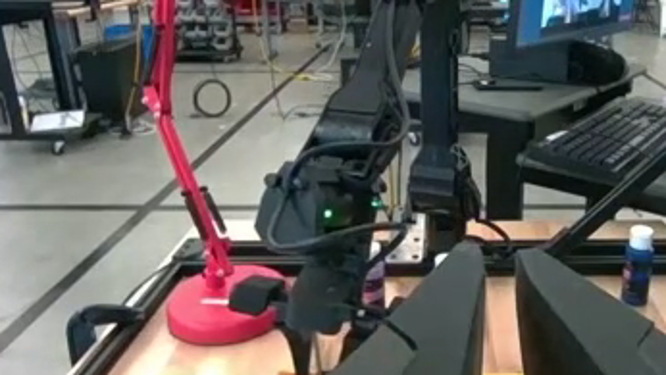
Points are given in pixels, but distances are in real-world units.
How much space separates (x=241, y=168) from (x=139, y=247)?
2.226ft

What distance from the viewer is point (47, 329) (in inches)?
79.58

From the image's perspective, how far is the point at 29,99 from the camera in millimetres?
3671

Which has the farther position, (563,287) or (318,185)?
(318,185)

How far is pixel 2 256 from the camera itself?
2415 mm

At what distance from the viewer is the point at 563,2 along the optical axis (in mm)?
988

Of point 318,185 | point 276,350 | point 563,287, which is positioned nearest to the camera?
point 563,287

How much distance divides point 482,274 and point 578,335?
0.077ft

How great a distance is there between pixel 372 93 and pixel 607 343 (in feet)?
1.47

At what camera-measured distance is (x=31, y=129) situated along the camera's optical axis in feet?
11.31

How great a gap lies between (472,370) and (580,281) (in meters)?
0.02

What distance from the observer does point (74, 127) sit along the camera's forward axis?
11.281 ft

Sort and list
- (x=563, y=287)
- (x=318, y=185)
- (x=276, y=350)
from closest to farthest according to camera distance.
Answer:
1. (x=563, y=287)
2. (x=318, y=185)
3. (x=276, y=350)

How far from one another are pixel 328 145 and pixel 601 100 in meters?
0.96

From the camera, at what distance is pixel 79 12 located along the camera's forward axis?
3589 mm

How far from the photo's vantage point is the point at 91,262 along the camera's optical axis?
2.34m

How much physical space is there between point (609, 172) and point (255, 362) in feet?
1.95

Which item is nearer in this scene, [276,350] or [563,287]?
[563,287]

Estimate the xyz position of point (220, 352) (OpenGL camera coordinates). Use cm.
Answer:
(-10.0, -15.2, -60.7)

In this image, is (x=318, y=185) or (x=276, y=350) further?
(x=276, y=350)

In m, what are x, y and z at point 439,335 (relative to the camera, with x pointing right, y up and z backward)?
(0.012, -0.017, -0.072)

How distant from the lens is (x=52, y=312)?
6.881 ft

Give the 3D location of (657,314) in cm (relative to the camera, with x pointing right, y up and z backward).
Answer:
(32.5, -12.9, -58.5)
